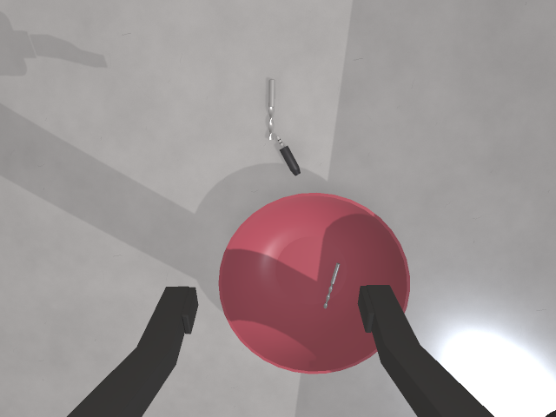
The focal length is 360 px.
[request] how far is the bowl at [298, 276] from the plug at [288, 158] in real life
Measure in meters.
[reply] 0.134 m
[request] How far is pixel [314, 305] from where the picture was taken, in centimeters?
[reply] 41.5 cm
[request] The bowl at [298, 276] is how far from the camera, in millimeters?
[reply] 410 mm
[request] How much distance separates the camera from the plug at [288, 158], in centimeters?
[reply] 38.2 cm
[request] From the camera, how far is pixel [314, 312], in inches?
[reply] 16.3 in
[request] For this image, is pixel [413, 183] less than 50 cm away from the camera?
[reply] yes
